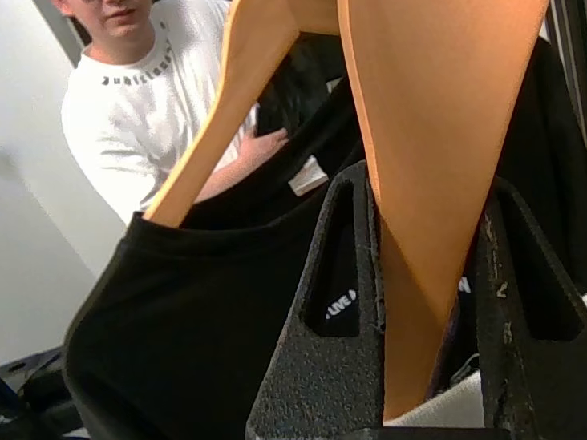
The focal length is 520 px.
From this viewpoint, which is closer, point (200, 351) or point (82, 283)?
point (200, 351)

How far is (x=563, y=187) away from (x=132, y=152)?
1.00m

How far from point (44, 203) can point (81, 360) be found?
5.595 ft

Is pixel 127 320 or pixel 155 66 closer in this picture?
pixel 127 320

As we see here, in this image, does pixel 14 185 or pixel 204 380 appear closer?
pixel 204 380

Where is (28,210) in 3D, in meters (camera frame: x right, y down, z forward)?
(-0.857, -0.035, 1.844)

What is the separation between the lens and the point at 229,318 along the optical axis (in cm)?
35.8

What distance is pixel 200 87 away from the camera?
130.8cm

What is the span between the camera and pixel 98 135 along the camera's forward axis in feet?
3.97

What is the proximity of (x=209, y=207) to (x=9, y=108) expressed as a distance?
5.351ft

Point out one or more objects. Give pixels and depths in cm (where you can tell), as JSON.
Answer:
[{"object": "orange wooden hanger", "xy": [443, 69]}, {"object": "white shirt", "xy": [129, 102], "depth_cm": 124.5}]

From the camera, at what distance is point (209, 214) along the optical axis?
35.3 cm

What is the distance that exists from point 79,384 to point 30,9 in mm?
1544

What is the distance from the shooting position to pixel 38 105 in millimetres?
1703

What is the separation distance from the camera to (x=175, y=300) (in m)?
0.34

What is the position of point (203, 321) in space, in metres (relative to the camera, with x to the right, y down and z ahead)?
(-0.058, 0.066, 0.353)

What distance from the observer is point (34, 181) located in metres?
1.84

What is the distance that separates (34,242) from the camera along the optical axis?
1828mm
